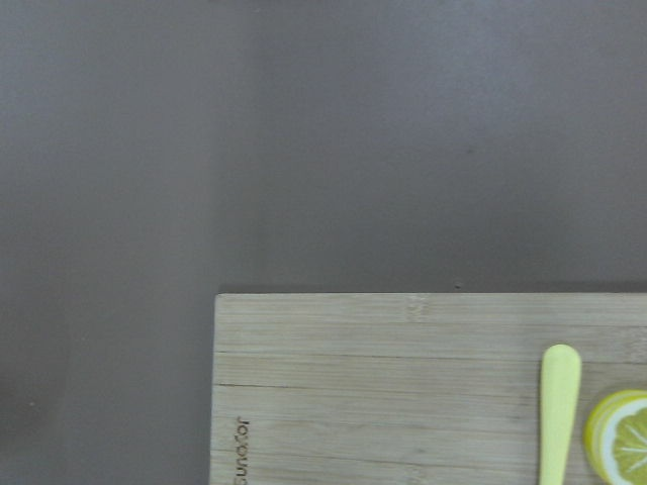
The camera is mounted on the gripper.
the point at (228,88) distance to camera:
37.0 centimetres
the point at (95,273) depth:
37.8 centimetres
distant one of the point at (14,165), the point at (377,170):
The point at (14,165)
the point at (623,40) distance from lens:
31.7 centimetres
